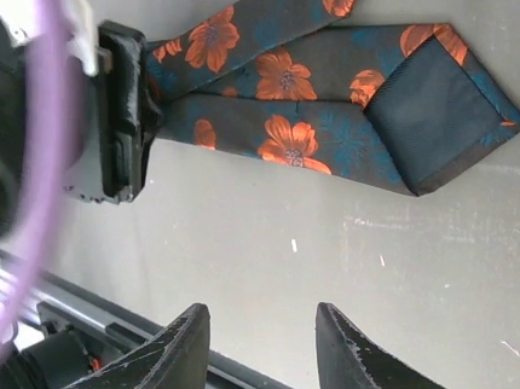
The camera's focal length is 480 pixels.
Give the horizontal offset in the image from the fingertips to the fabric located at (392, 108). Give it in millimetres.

61 millimeters right

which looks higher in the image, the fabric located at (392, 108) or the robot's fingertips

the fabric located at (392, 108)

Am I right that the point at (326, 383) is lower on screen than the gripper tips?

yes

